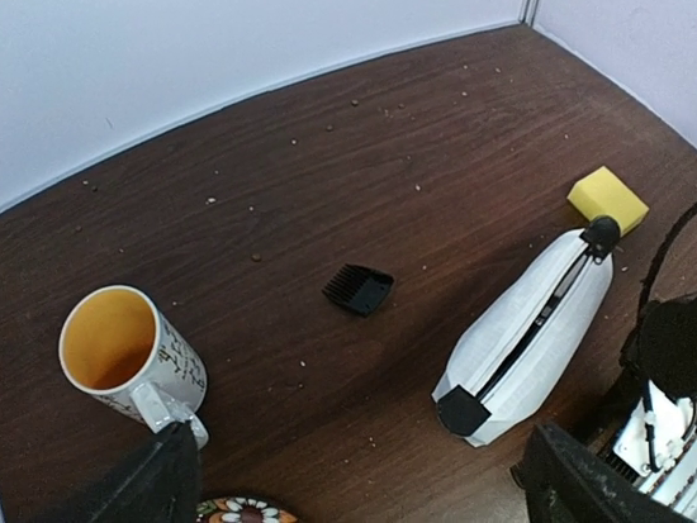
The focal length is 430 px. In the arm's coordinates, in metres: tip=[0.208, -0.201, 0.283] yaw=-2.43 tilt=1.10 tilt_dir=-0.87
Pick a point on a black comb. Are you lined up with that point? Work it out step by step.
Black comb: pixel (360, 288)
Spot straight below the gripper: (358, 502)
Gap right in the picture ≈ 0.000 m
Gap up in the picture ≈ 0.204 m
Picture right, in the arm's axes = (cos(yaw), sin(yaw)) = (cos(-2.43), sin(-2.43)) = (-0.757, -0.653)
Picture up, in the arm's axes = (-sin(yaw), cos(yaw)) = (0.653, -0.757)
Move = gap right × picture right + gap up × picture up = 0.000 × (-0.757, -0.653) + 0.204 × (0.653, -0.757) = (0.133, -0.154) m
Target = tip + move = (0.208, -0.201) + (0.133, -0.154) = (0.341, -0.355) m
Length of the move = √(0.133² + (-0.154)²) = 0.203 m
Lined up (within 0.02 m)? 0.203 ≥ 0.02, so no
